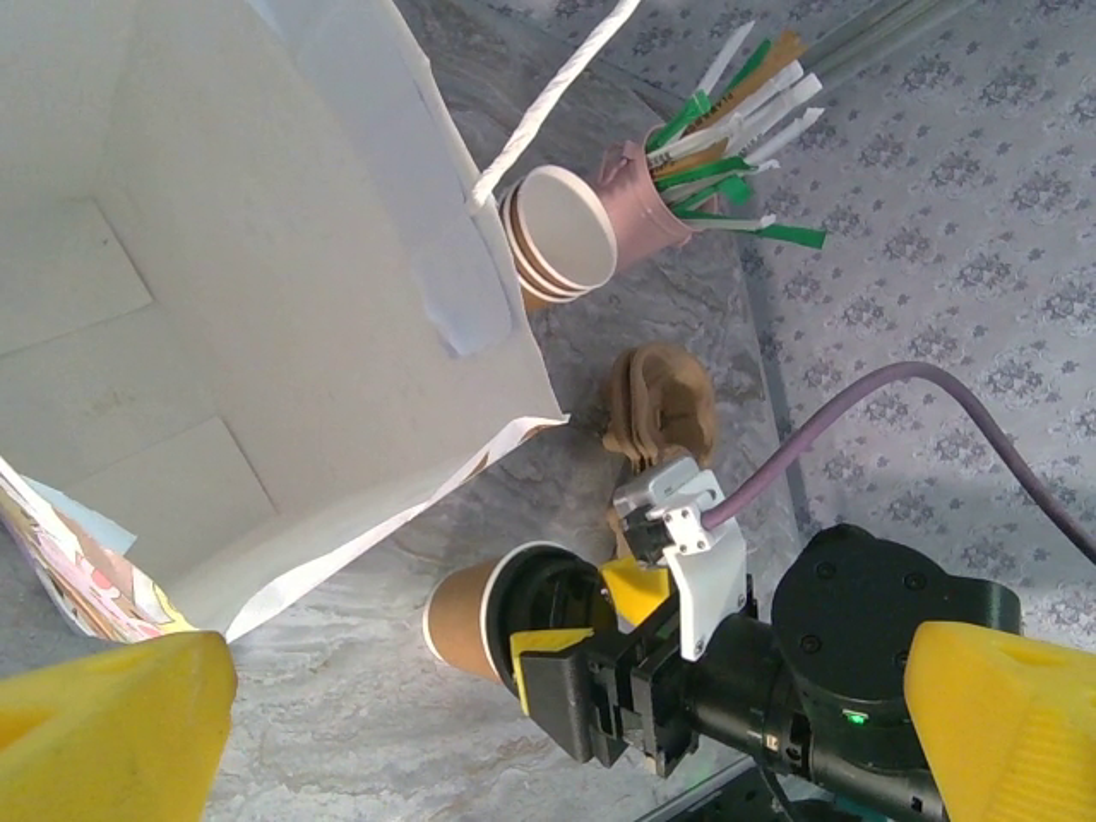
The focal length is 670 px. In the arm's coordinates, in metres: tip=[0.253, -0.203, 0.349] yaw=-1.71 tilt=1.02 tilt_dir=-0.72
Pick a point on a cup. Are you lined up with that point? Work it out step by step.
Cup: at (466, 620)
Spot straight below the gripper: (124, 656)
Gap right in the image ~ 0.155 m
Gap up in the image ~ 0.020 m
Image right, in the arm's axes = (cos(yaw), sin(yaw)) = (cos(-1.71), sin(-1.71)) = (-0.139, -0.990)
Image up, in the arm's axes = (-sin(yaw), cos(yaw)) = (0.990, -0.139)
Move = gap right * image right + gap up * image up = 0.155 * (-0.139, -0.990) + 0.020 * (0.990, -0.139) = (-0.002, -0.156) m
Target = tip + move = (0.253, -0.203) + (-0.002, -0.156) = (0.251, -0.359) m
Length of the move = sqrt((-0.002)**2 + (-0.156)**2) = 0.156 m
Lined up (within 0.02 m)? 0.156 >= 0.02, so no
